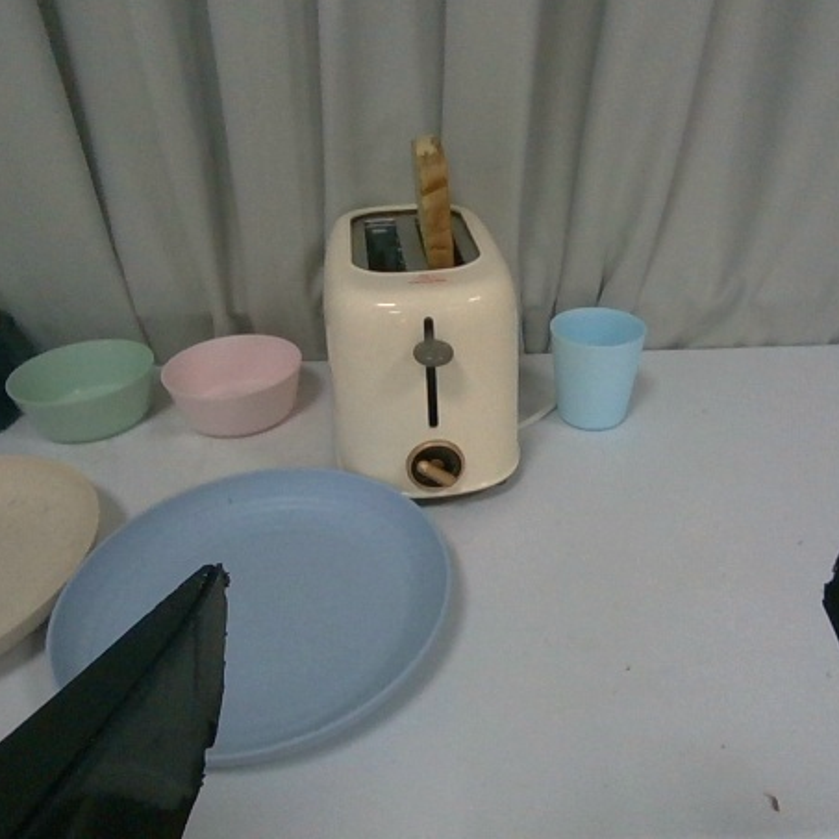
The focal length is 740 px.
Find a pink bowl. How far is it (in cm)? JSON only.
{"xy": [228, 404], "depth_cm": 59.8}
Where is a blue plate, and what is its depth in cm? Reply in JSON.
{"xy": [336, 562], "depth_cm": 47.9}
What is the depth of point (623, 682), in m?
0.403
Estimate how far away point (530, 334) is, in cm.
71.0
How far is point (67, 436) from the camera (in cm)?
61.2
